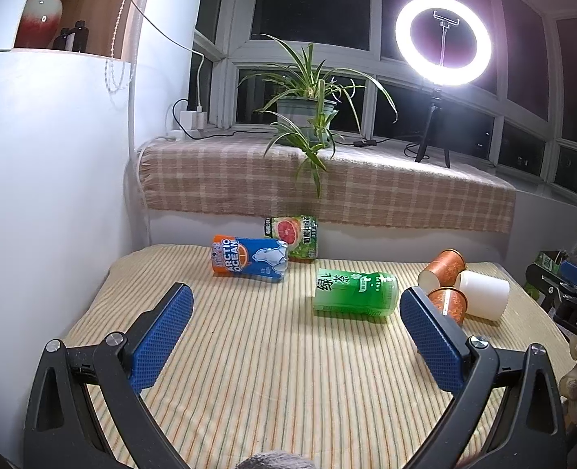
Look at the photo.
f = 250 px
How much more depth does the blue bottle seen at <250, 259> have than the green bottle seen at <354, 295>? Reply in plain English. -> 6.8 cm, approximately.
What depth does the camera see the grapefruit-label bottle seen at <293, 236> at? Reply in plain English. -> It's 44.3 cm away.
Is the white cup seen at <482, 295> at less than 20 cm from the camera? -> no
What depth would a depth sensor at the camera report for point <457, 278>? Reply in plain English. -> Approximately 35.4 cm.
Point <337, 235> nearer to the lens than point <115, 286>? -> no
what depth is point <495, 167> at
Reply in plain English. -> 112.1 cm from the camera.
